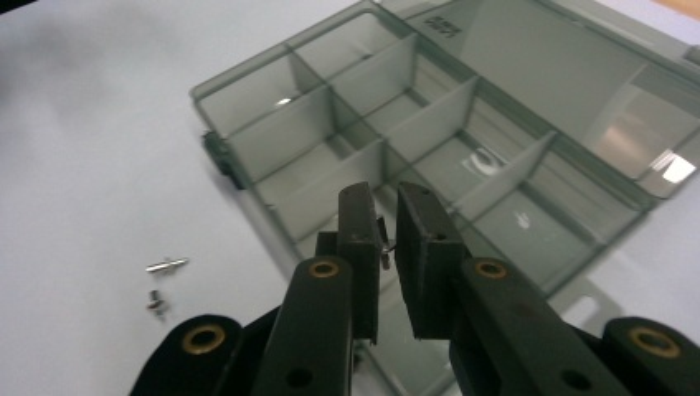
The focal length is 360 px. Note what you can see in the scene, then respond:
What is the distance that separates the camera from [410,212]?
0.270 feet

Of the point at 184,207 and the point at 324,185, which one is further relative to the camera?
the point at 184,207

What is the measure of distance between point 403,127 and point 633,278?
13.0cm

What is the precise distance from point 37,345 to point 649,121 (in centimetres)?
35.7

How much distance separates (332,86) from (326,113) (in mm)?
20

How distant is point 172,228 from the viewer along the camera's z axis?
20.7cm

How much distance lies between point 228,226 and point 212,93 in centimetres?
7.8

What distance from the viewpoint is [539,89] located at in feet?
0.76

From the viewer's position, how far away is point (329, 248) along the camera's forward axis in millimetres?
87

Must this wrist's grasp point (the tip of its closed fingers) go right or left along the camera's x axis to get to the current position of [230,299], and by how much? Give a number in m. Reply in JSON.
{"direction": "left", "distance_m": 0.069}

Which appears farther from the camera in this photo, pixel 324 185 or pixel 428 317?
pixel 324 185

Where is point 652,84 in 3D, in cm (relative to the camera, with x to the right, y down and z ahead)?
(19.0, -7.1, 22.3)

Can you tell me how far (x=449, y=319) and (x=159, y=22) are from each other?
34.9 cm

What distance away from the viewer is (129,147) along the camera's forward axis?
24.1 cm

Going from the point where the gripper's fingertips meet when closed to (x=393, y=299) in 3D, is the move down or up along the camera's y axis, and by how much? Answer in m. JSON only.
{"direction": "down", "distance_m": 0.043}

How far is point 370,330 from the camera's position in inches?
2.97

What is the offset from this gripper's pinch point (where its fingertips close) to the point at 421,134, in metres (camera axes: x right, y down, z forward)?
(0.030, -0.040, 0.079)

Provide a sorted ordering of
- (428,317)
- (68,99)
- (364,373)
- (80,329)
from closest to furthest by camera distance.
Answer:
1. (428,317)
2. (364,373)
3. (80,329)
4. (68,99)

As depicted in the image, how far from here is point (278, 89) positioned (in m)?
0.24

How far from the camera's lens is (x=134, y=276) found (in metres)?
0.19

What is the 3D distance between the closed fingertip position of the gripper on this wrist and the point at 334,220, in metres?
0.09

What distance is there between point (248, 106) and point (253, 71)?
0.02 m

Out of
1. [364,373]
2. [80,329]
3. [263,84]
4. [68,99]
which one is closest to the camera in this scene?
[364,373]

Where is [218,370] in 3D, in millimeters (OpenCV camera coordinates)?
(-18, 24, 50)

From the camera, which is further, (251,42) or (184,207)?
(251,42)

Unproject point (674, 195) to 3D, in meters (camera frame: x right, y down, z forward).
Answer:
(0.170, -0.001, 0.187)

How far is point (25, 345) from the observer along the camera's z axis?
181mm
